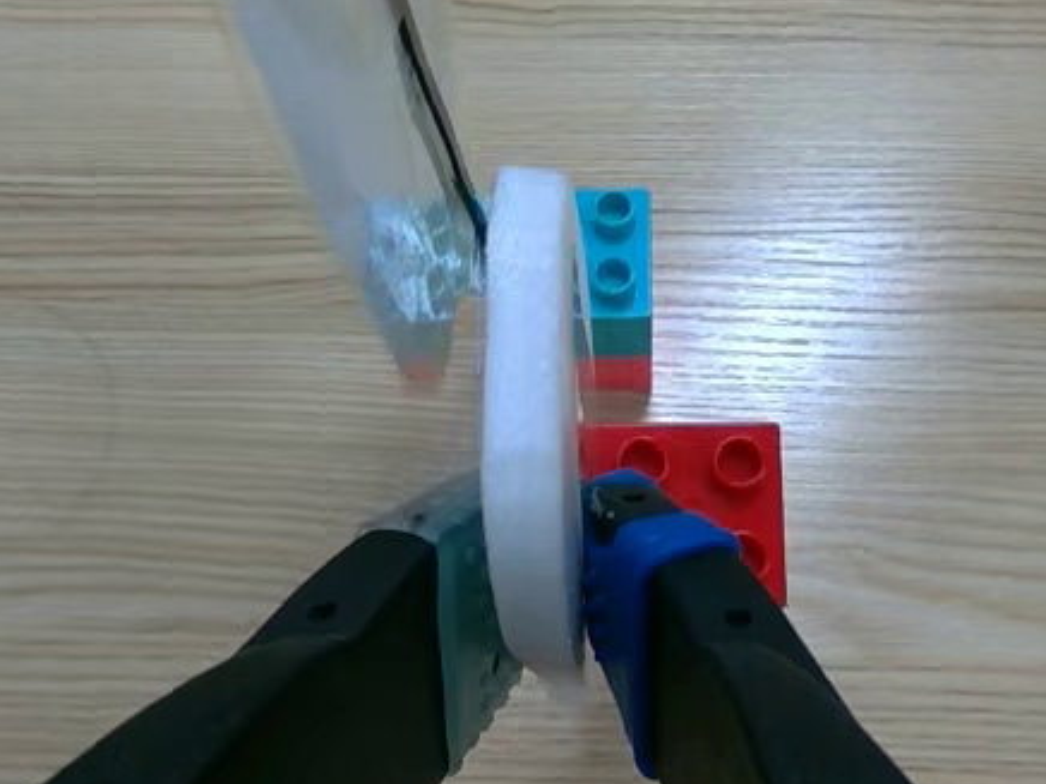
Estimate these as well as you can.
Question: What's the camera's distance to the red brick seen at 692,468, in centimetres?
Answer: It's roughly 16.2 centimetres from the lens.

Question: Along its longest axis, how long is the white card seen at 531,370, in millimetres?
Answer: I'd say 55 millimetres.

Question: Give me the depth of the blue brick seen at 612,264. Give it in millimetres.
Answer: Its depth is about 203 millimetres.

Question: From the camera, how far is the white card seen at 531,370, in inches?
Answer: I'd estimate 3.7 inches.

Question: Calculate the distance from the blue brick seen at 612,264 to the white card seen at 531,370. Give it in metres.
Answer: About 0.115 metres.

